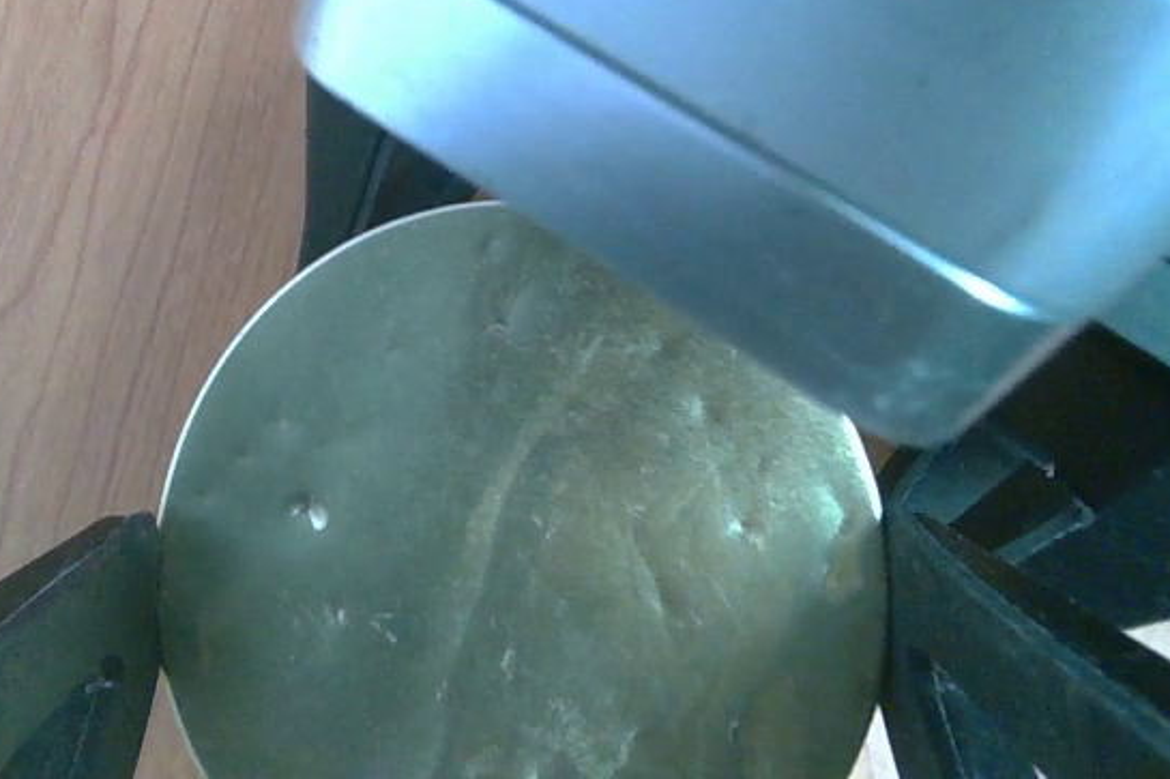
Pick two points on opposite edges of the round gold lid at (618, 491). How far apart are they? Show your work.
Physical size ≈ 8.0 cm
Endpoints: (164, 491), (876, 491)
Size in the image = 876 − 164 = 712 px
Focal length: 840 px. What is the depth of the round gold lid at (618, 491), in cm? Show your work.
Distance = focal length × physical size ÷ size in the image = 840 × 8.0 ÷ 712 = 9.4 cm
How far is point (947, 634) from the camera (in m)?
0.078
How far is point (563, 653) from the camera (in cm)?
9.1
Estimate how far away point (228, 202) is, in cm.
17.3
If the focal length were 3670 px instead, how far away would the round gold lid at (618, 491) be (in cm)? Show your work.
Distance = focal length × physical size ÷ size in the image = 3670 × 8.0 ÷ 712 = 41.2 cm
